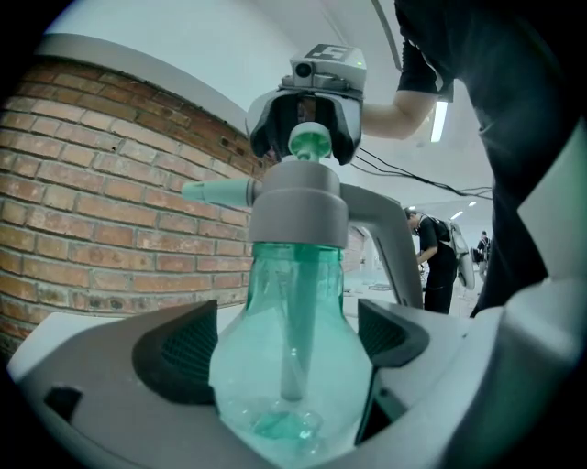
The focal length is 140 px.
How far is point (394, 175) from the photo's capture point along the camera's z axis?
2.405 metres

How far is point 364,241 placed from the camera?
9.220 feet

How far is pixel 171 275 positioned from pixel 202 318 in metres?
0.369

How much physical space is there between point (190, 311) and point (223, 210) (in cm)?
45.0

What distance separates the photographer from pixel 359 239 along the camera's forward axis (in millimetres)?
2391

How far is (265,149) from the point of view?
110 millimetres

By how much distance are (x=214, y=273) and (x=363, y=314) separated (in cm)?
46.1

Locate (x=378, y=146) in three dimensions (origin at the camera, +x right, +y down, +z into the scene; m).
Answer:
(1.711, -1.755, 2.196)

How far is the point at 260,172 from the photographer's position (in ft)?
1.995

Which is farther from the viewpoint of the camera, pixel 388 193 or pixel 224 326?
pixel 388 193

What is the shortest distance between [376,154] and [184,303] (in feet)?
11.039

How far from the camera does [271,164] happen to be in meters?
0.669

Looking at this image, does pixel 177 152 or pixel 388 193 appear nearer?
pixel 177 152

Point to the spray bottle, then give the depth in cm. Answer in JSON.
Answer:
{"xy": [293, 306], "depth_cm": 7.6}

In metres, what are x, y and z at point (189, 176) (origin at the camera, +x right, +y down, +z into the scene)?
(-0.326, -0.187, 0.364)

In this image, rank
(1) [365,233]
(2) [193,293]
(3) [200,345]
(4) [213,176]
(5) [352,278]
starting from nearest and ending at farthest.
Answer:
(3) [200,345] < (2) [193,293] < (4) [213,176] < (5) [352,278] < (1) [365,233]

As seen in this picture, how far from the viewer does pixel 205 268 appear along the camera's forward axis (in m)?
0.400

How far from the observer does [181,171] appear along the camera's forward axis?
1.119ft
